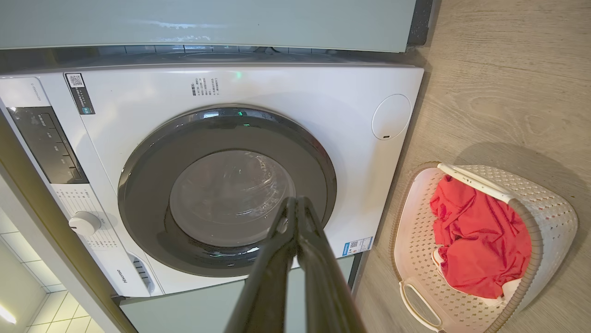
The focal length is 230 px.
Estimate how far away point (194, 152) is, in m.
0.444
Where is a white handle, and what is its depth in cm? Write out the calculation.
Location: (473, 179)
Opposite edges: (439, 163), (512, 198)
Size in the image = sqrt((512 - 439)^2 + (198 - 163)^2) = 81 px
True size ≈ 10.2 cm
Distance from the camera = focal length * true size / size in the image = 230 * 10.2 / 81 = 29.0 cm
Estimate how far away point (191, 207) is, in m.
0.545
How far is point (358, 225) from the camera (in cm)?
71.6
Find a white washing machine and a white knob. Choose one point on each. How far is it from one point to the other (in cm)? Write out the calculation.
White washing machine: pixel (173, 141), depth ≈ 41.5 cm
White knob: pixel (85, 222), depth ≈ 46.2 cm
Gap in the image plane ≈ 27.1 cm
Depth gap = 46.2 - 41.5 = 4.7 cm
Total distance = sqrt(gap in the image plane^2 + depth gap^2) = sqrt(27.1^2 + 4.7^2) = 27.5 cm
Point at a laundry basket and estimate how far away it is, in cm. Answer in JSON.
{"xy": [464, 315], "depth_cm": 39.6}
